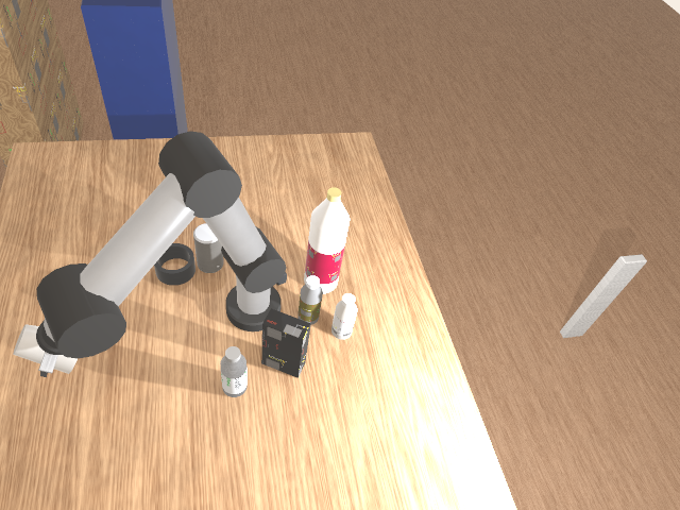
The z-distance from the camera to the bottle located at <310, 300> is 1.22 m.
Comparing the box located at <285, 342> with the can located at <207, 250>, the nearer to the camera is the box.
Out of the spot at pixel <232, 143> and the spot at pixel <611, 360>, the one further from the camera is the spot at pixel <611, 360>.
From the lens, the spot at pixel <54, 200> is about 1.45 m away.
Behind the spot at pixel <172, 226>, at a greater camera distance, sits the spot at pixel <350, 294>, by 0.35 m.
The distance of the box located at <285, 342> from the spot at pixel <611, 360> is about 1.96 m.
